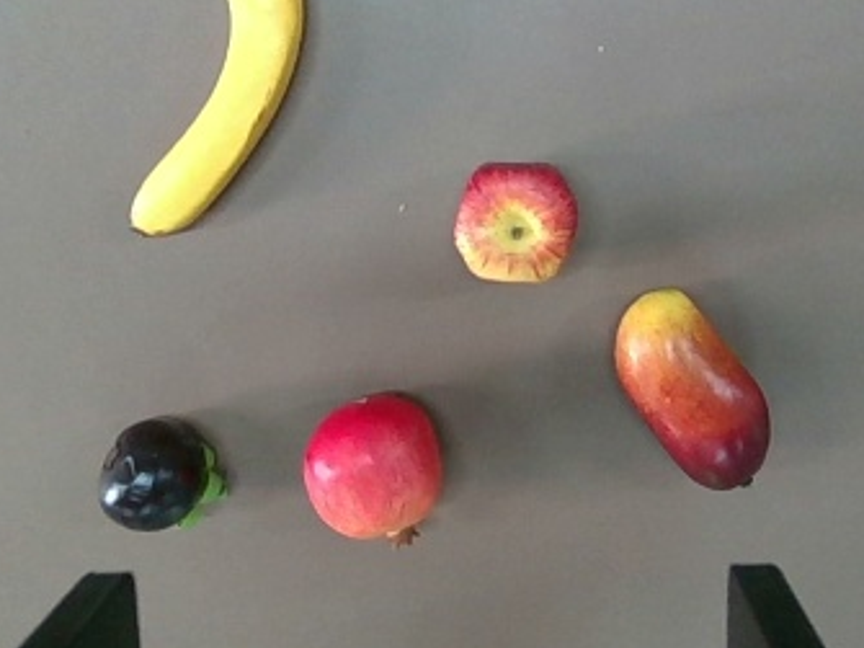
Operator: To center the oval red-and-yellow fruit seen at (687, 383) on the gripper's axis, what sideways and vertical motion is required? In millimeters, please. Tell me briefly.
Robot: It's 109 mm right and 63 mm down.
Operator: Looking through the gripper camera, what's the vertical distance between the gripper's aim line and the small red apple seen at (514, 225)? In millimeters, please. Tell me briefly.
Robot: Jog 24 mm up.
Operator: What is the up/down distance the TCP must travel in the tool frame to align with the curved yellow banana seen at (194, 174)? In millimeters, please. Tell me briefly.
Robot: Move 50 mm up.
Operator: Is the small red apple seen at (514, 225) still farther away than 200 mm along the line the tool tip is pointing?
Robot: yes
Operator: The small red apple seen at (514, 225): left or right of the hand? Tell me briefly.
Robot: Pretty sure it's right.
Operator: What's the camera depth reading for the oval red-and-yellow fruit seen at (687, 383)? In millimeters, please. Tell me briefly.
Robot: It's roughly 541 mm from the lens.
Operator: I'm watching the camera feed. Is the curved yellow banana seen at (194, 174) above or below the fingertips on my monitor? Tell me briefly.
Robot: The curved yellow banana seen at (194, 174) appears above the fingertips in the shot.
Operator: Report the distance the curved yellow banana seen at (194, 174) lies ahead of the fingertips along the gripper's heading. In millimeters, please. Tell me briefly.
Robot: Roughly 382 mm ahead of the tips.
